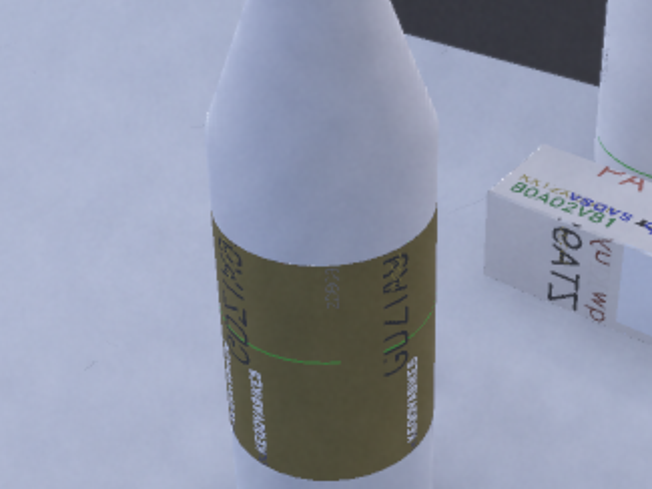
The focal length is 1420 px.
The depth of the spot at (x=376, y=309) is 36.4cm.
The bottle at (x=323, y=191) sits 33.9cm from the camera.
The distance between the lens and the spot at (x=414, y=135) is 34.6cm.
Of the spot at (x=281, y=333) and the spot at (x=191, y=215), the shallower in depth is the spot at (x=281, y=333).
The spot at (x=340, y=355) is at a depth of 37.0cm.
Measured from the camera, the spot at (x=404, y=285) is 36.6cm away.
